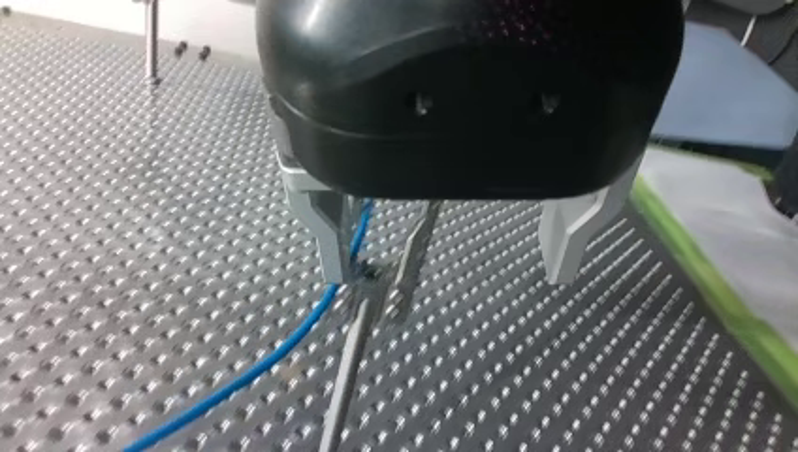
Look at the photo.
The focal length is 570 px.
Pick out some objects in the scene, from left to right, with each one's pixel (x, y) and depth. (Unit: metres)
metal rod: [149, 19]; 0.578 m
metal rod: [360, 328]; 0.216 m
black screw: [420, 102]; 0.079 m

